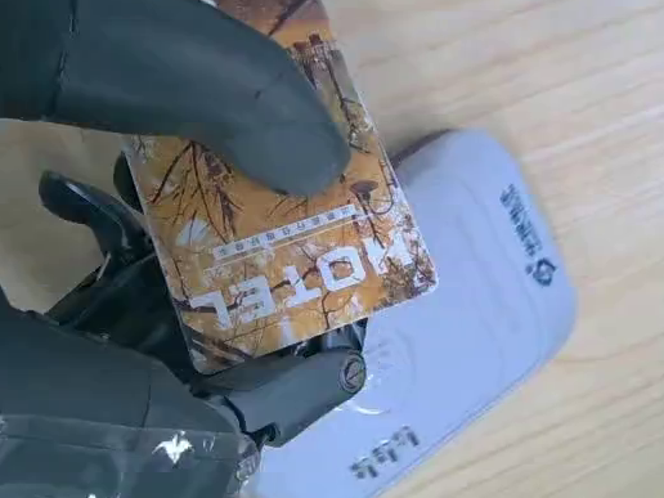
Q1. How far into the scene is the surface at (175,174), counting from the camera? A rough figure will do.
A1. 120 millimeters

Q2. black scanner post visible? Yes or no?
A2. No

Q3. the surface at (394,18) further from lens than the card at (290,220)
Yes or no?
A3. Yes

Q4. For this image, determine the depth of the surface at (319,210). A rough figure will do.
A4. 126 millimeters

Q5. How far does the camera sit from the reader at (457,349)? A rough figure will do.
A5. 180 millimeters

